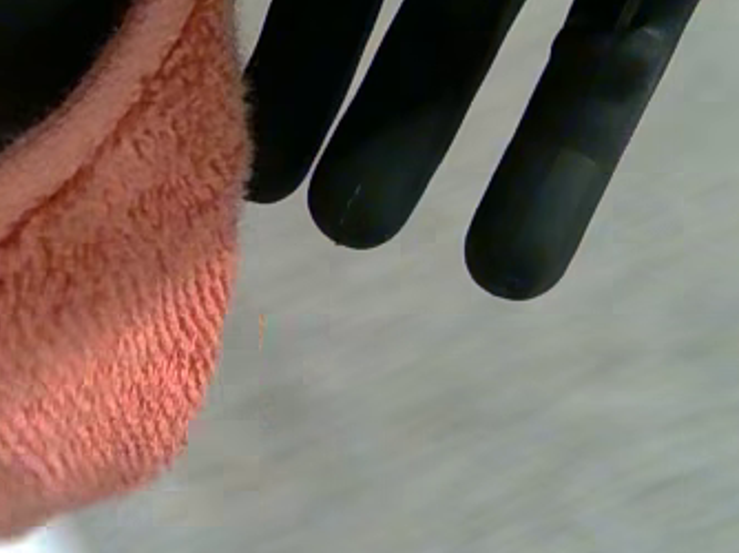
What is the distance between the camera and point (521, 501), in centimetres?
Answer: 52.9 cm
Determine the distance from point (472, 505) to point (116, 507). Measure in centimetres.
Answer: 21.6 cm
what is distance of point (248, 545) to the camera
Measure in centimetres.
Answer: 52.7 cm
is the camera less than 100 cm away from point (523, 372)
Answer: Yes
Is the separation between point (467, 421) and the camera under 30 cm?
Answer: No
Need depth of point (496, 423) from the camera. Measure in centimetres.
Answer: 52.7 cm
